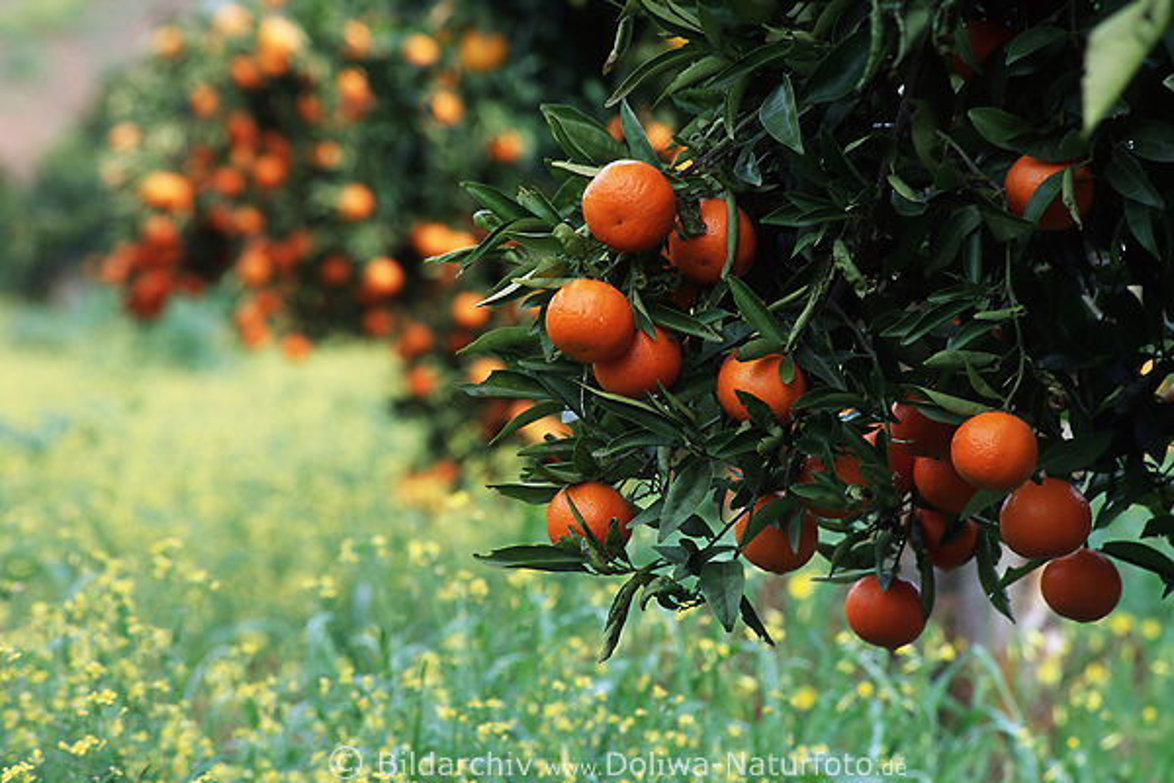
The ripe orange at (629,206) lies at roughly 47in from the camera.
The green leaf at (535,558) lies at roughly 52in from the camera.
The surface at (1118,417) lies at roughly 50in from the camera.
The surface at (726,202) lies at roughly 48in from the camera.
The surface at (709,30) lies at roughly 48in from the camera.
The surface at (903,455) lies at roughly 53in from the camera.
